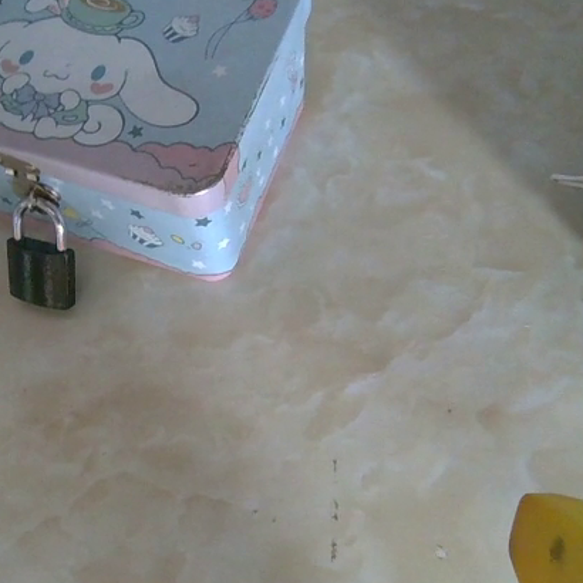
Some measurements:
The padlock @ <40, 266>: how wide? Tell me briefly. Approximately 31 mm.
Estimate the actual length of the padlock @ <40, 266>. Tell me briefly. Best guess, 49 mm.
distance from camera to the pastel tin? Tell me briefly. 220 mm, roughly.
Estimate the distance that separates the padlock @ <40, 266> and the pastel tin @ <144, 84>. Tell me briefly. My estimate is 92 mm.
